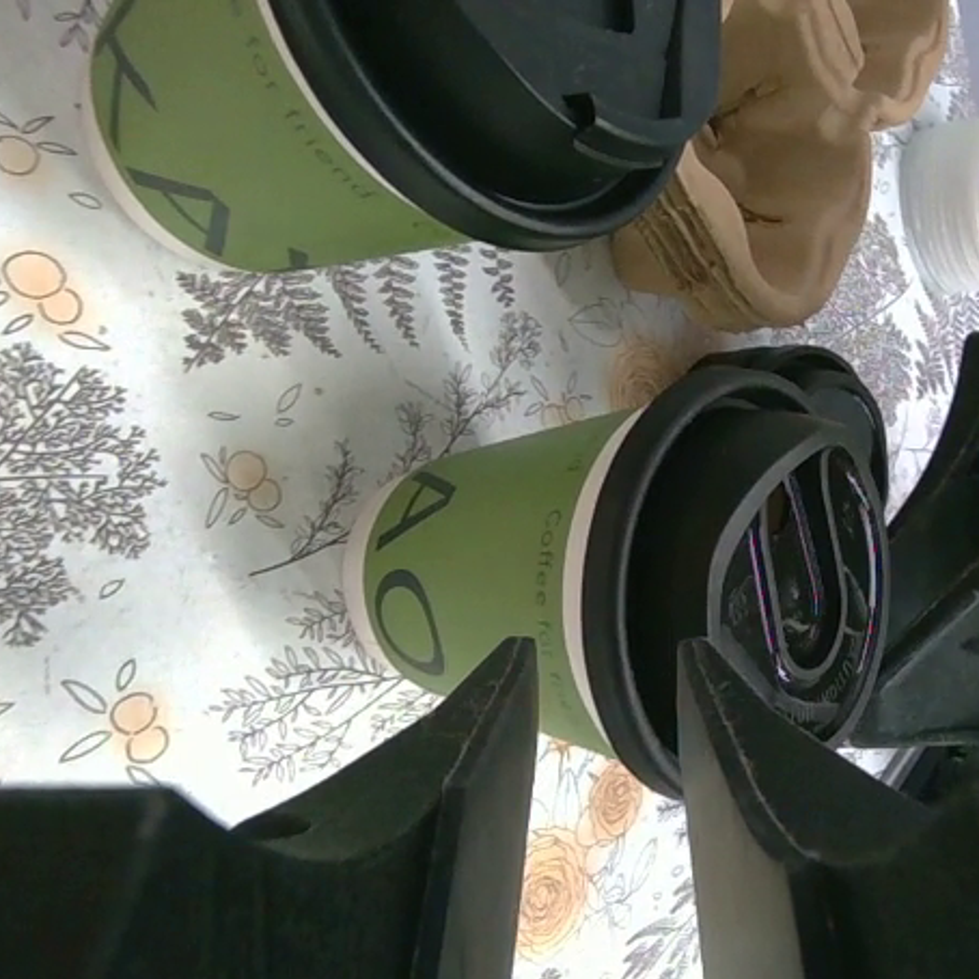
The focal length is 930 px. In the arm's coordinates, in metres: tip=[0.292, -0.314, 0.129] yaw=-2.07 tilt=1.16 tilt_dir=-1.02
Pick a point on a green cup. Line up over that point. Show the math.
Green cup: pixel (331, 130)
Going straight down, the gripper lands at: (254, 616)
Gap right in the image ≈ -0.039 m (as if seen from straight overhead; perspective puts the point's pixel right of the landing spot)
Gap up in the image ≈ 0.077 m
Image right, in the arm's axes = (cos(yaw), sin(yaw)) = (cos(-2.07), sin(-2.07)) = (-0.479, -0.878)
Image up, in the arm's axes = (-sin(yaw), cos(yaw)) = (0.878, -0.479)
Move = gap right × image right + gap up × image up = -0.039 × (-0.479, -0.878) + 0.077 × (0.878, -0.479) = (0.086, -0.003) m
Target = tip + move = (0.292, -0.314) + (0.086, -0.003) = (0.378, -0.317) m
Length of the move = √(0.086² + (-0.003)²) = 0.086 m
Lined up before moving (within 0.02 m)? 0.086 ≥ 0.02, so no
